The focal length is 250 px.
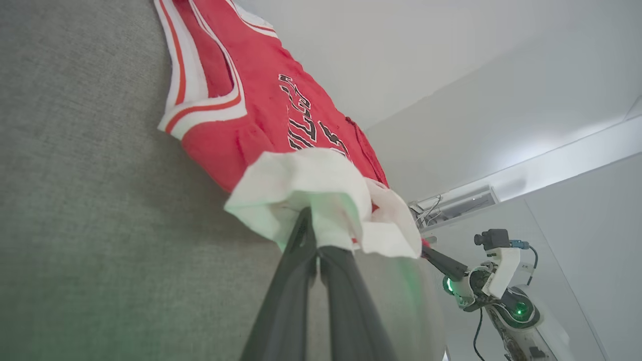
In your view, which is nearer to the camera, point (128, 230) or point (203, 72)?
point (128, 230)

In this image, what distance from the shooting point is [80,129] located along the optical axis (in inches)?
4.49

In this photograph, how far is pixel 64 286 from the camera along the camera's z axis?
91mm

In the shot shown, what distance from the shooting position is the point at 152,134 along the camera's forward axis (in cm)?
14.1

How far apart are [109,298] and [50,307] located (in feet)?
0.063

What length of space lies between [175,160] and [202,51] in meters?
0.098

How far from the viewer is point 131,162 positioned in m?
0.126

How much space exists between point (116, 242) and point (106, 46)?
0.118 m

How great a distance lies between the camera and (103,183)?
0.113 m

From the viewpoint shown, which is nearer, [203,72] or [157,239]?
[157,239]

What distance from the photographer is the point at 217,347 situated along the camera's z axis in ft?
0.422

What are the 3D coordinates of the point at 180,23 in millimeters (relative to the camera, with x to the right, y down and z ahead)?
(-110, -120, 190)

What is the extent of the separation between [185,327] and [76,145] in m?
0.102

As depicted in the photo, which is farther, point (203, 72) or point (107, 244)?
point (203, 72)

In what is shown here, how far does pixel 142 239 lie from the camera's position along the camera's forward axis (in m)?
0.118

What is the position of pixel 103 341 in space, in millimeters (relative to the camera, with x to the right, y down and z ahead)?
(-88, 68, 95)

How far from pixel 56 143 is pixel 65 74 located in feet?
0.134

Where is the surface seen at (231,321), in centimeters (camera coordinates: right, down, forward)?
(-5.0, 8.4, 13.9)

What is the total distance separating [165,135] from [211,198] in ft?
0.155

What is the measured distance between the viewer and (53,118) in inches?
4.20

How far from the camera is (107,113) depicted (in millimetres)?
127
